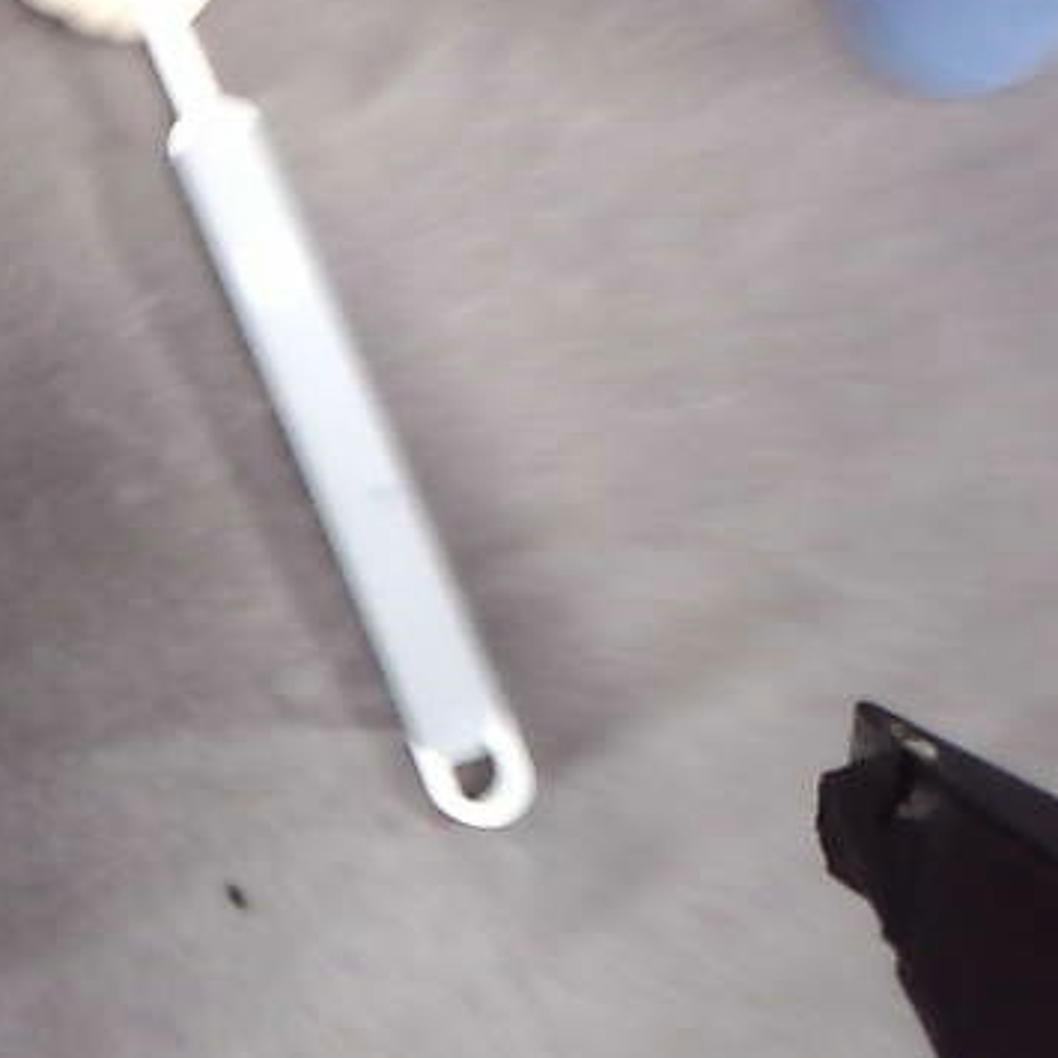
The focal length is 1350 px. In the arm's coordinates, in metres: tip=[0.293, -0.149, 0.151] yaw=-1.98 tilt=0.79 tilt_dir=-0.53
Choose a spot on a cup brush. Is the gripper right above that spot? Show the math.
Cup brush: pixel (308, 406)
Spot straight below the gripper: (309, 922)
Gap right in the image ≈ -0.003 m
Gap up in the image ≈ 0.103 m
Image right, in the arm's axes = (cos(yaw), sin(yaw)) = (cos(-1.98), sin(-1.98)) = (-0.398, -0.917)
Image up, in the arm's axes = (-sin(yaw), cos(yaw)) = (0.917, -0.398)
Move = gap right × image right + gap up × image up = -0.003 × (-0.398, -0.917) + 0.103 × (0.917, -0.398) = (0.096, -0.038) m
New position = tip + move = (0.293, -0.149) + (0.096, -0.038) = (0.389, -0.187) m
Distance to move = √(0.096² + (-0.038)²) = 0.103 m
Lined up (within 0.02 m)? 0.103 ≥ 0.02, so no
